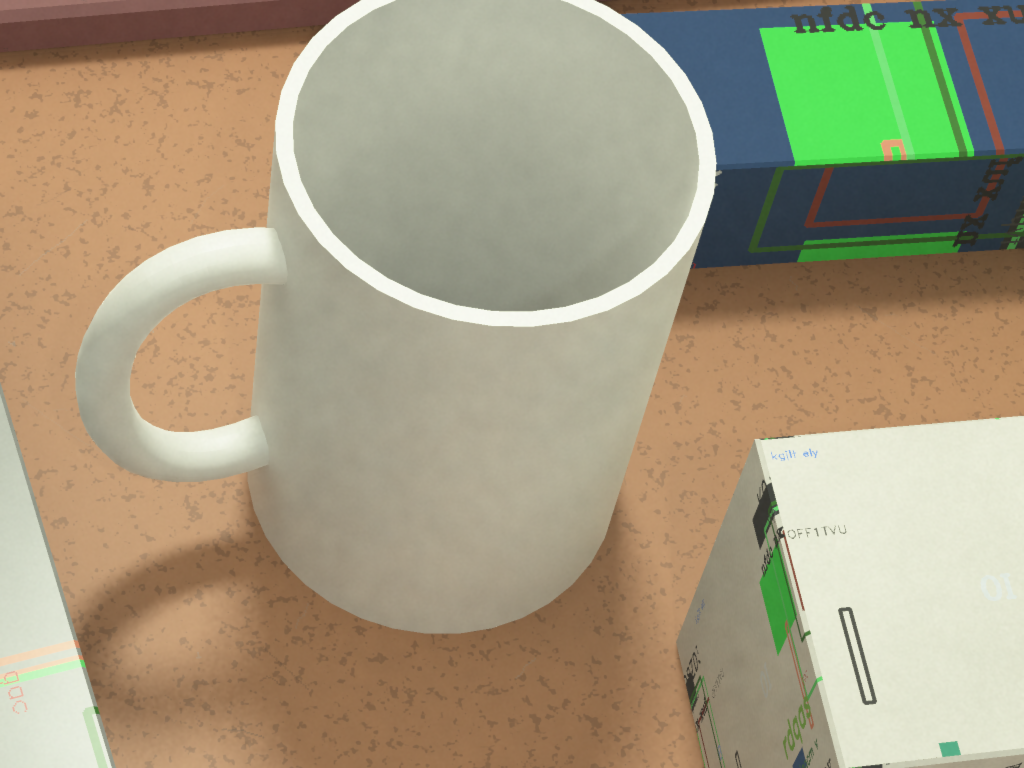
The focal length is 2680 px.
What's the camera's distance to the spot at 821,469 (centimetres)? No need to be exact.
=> 48 cm.
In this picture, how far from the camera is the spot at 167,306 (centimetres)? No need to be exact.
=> 47 cm.
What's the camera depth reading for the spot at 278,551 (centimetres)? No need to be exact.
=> 55 cm.
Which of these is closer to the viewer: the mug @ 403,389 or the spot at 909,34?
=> The mug @ 403,389.
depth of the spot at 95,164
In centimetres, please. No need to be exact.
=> 59 cm.
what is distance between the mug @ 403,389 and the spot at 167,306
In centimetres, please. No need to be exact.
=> 4 cm.
